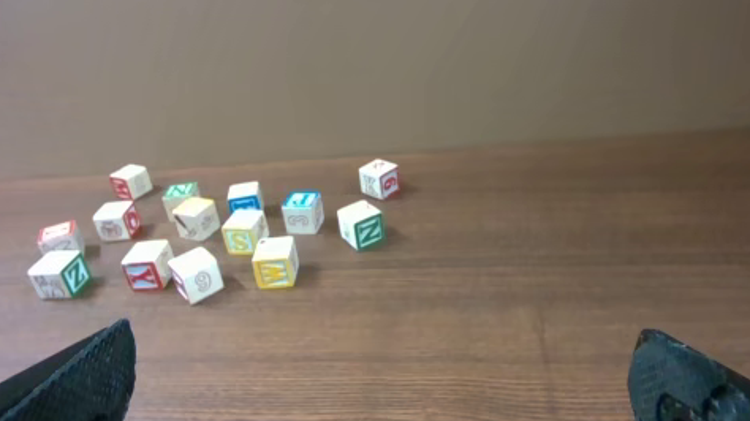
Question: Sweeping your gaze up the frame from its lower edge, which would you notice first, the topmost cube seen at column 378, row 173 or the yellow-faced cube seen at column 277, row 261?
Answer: the yellow-faced cube

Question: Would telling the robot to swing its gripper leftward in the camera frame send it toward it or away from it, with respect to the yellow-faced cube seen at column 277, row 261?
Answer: toward it

